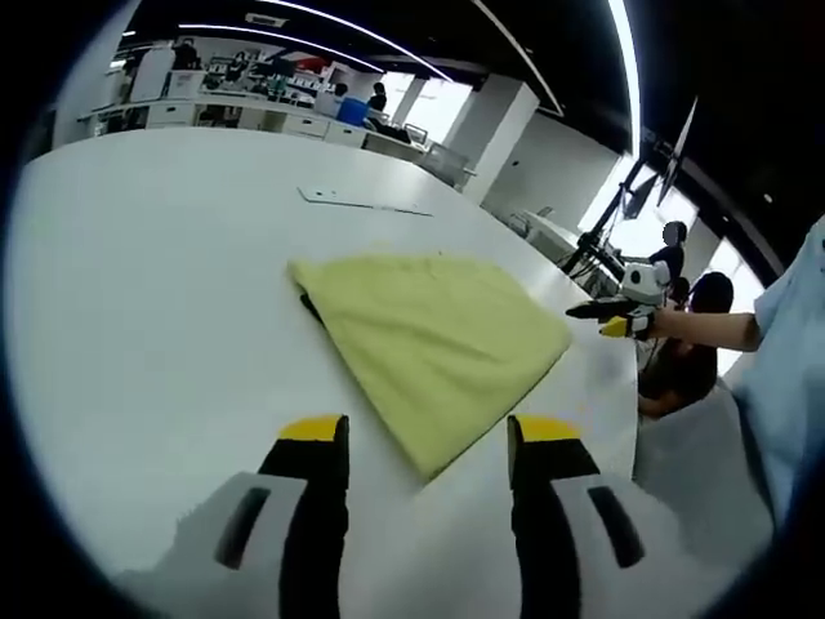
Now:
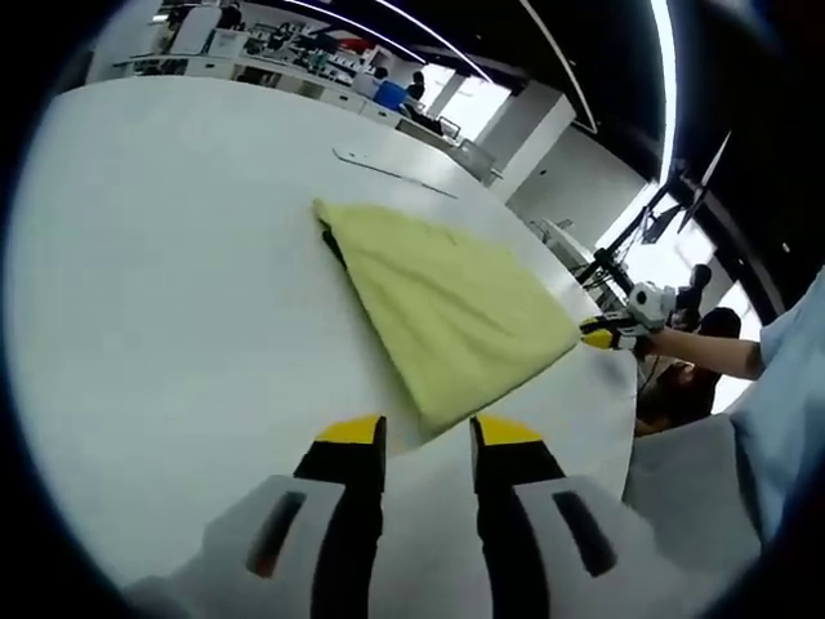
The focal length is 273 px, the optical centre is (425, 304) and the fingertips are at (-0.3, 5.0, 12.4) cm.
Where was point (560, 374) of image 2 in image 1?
[554, 380]
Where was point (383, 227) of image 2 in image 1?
[361, 277]
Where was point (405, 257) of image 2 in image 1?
[385, 306]
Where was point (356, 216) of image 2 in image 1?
[333, 271]
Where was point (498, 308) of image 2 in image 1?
[485, 336]
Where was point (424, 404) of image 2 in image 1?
[417, 455]
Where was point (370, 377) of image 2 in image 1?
[362, 437]
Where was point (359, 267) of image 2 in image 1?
[340, 328]
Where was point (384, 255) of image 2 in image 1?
[365, 312]
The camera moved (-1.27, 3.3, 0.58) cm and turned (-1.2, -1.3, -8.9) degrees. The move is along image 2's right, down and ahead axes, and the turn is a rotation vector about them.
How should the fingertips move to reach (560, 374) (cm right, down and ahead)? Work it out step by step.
In image 1: (554, 380)
Lens distortion: too large to triangulate
Estimated depth ~ 27.5 cm
Right of the camera ~ 15.3 cm
Down from the camera ~ 8.0 cm
From the fingertips = (right, down, depth) - fingertips = (15.3, 8.0, 27.5) - (-0.3, 5.0, 12.4) = (15.6, 3.0, 15.1) cm
Is that point where the fingertips would close? no
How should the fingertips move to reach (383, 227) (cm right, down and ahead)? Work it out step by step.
In image 1: (361, 277)
Lens distortion: small
With the camera's turn undone = (361, 277) rotated by (1.2, 1.3, 8.9) degrees = (373, 262)
Shift in y = 262 - 227 = 35 px
Pixels from centre = 262 - 304 = -42 px
Depth = (focal length * move down - pixels from centre * move ahead) / shift = (273 * 3.3 - (-42) * 0.58) / 35 = (900.9 - (-24.36)) / 35 = 925.26 / 35 = 26.4 cm
Right of the camera ~ -4.2 cm
Down from the camera ~ -7.7 cm
From the fingertips = (right, down, depth) - fingertips = (-4.2, -7.7, 26.4) - (-0.3, 5.0, 12.4) = (-3.9, -12.7, 14.0) cm
Is that point where the fingertips would close? no
